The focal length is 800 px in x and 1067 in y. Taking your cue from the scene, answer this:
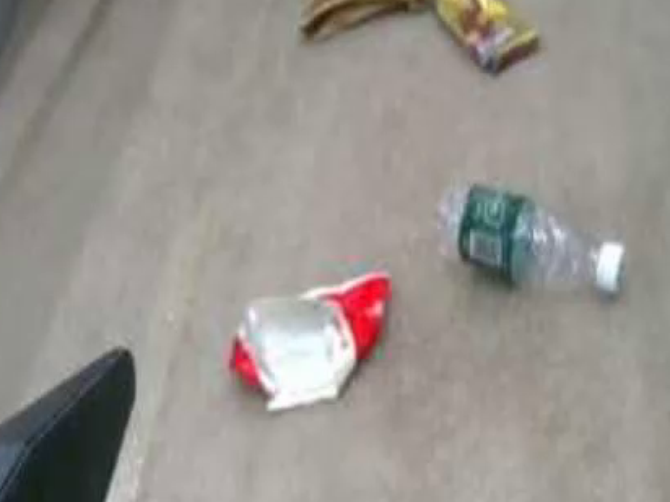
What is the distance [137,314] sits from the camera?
0.911m

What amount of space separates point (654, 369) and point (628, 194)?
177 mm

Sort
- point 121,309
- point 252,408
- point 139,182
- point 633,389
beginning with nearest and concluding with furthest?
1. point 633,389
2. point 252,408
3. point 121,309
4. point 139,182

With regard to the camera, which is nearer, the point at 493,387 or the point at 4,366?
the point at 493,387

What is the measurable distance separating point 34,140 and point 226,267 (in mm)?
489

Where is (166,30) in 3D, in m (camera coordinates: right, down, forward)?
(-0.272, -0.271, 1.336)

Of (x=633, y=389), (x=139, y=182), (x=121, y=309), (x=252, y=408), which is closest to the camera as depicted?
(x=633, y=389)

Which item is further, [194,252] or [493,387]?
[194,252]

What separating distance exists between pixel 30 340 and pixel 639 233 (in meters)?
0.673

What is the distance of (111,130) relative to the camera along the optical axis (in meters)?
1.185

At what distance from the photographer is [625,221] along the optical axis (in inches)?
29.83

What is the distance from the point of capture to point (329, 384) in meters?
0.742

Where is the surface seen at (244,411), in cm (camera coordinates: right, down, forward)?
(-8.4, 11.5, 76.9)

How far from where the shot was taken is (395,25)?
111.5 cm

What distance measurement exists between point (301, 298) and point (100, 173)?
1.605 feet

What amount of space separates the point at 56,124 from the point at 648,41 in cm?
85.7

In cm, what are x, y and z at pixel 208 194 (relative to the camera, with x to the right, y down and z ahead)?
(-15.3, -5.3, 100.8)

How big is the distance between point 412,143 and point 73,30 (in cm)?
77.2

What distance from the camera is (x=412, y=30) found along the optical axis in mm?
1095

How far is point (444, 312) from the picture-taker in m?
0.764

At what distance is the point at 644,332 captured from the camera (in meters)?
0.672

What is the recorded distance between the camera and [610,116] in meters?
0.859

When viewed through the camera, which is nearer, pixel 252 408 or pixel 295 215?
pixel 252 408
